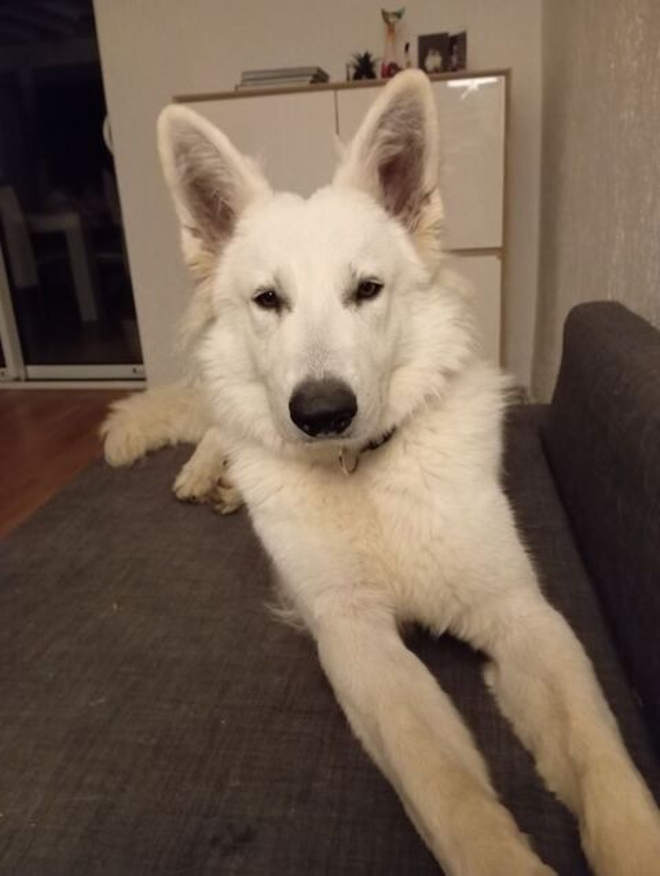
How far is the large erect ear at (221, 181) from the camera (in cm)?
57.5
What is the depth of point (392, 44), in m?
2.637
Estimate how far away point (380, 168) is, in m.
0.552
